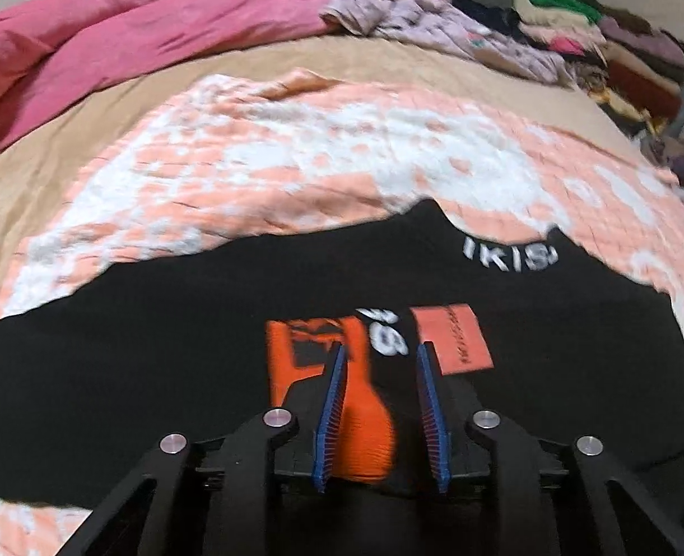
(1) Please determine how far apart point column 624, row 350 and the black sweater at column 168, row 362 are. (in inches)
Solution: About 12.3 in apart.
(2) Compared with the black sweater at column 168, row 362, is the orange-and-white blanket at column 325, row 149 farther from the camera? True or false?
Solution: true
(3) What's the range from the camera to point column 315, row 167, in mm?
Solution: I'd say 305 mm.
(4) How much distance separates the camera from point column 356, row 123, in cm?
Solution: Maybe 35.9 cm.
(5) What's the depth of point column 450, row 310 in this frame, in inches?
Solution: 8.0 in.
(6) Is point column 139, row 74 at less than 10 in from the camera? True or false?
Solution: false
